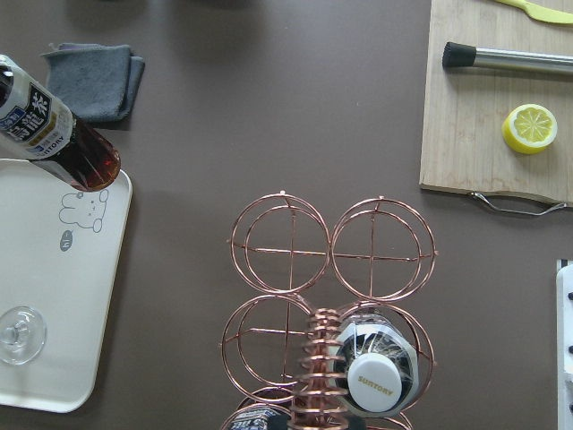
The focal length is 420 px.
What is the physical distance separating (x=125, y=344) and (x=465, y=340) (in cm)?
40.2

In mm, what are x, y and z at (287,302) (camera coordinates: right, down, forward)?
(1, 103, 506)

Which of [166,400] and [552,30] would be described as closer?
[166,400]

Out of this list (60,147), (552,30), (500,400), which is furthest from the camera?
(552,30)

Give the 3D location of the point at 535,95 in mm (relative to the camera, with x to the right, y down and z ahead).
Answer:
(325, -159, 541)

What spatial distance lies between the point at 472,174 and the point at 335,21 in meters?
0.298

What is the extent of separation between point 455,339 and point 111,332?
411 millimetres

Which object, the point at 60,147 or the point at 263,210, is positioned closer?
the point at 60,147

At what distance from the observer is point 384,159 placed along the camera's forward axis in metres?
0.547

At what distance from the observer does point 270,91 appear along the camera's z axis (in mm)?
585

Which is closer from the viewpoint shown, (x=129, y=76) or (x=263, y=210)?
(x=263, y=210)

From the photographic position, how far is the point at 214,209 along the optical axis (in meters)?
0.544

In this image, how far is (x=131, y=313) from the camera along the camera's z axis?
515mm

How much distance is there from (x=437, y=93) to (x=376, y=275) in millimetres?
257

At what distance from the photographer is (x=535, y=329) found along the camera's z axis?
0.480 m

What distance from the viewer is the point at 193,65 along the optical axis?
0.604m

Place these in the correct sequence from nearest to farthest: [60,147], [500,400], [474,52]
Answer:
[60,147]
[500,400]
[474,52]

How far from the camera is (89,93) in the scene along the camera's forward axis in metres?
0.590

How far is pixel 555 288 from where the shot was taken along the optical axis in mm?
490

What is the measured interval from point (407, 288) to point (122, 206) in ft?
1.245

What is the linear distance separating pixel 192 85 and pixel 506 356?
1.745ft

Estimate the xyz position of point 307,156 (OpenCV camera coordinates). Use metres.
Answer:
(0.027, -0.082, 0.556)

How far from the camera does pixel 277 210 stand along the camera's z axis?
0.538 meters
